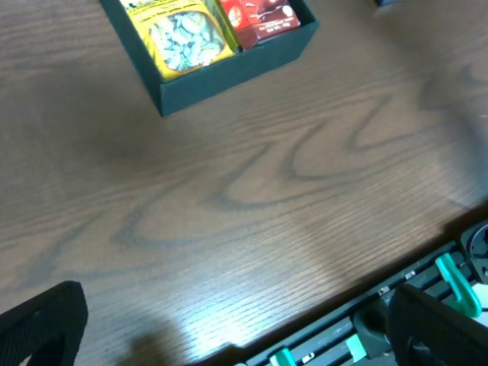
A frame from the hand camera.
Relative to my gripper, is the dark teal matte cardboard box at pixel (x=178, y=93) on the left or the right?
left
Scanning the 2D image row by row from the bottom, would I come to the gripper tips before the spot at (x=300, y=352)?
no
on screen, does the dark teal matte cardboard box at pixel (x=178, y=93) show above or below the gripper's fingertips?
above
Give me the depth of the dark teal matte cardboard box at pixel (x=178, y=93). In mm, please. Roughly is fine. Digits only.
360
